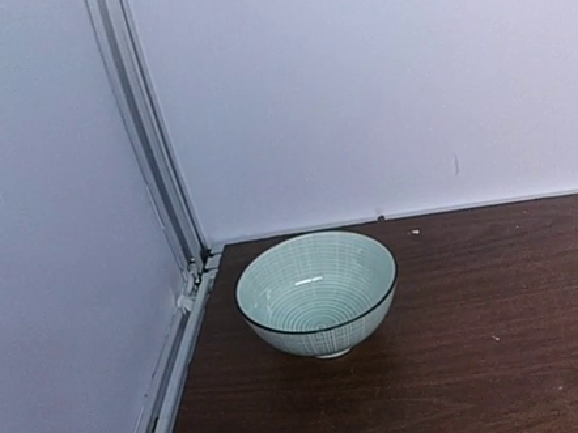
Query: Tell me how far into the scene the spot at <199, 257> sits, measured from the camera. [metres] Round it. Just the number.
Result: 0.50
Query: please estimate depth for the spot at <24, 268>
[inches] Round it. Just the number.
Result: 10
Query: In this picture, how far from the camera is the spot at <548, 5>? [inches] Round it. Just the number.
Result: 14
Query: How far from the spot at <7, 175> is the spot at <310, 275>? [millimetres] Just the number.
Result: 227
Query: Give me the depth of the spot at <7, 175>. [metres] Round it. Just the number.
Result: 0.24
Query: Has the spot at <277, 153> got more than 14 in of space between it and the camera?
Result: yes
